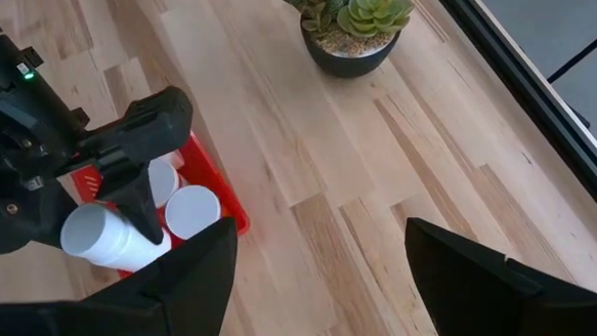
the potted plant at (350,24) distance from viewpoint: 31.8 cm
the spot at (399,25) range from camera: 30.9 cm
est. distance the potted plant at (350,24) to the spot at (54,27): 38.0 cm
straight-line distance the spot at (157,88) to the spot at (419,64): 30.5 cm
depth to the spot at (157,88): 38.7 cm
sensor-to-spot at (419,64) distance: 38.4 cm
the spot at (568,25) z distance from camera: 141.3 cm
the spot at (131,149) camera range: 18.6 cm
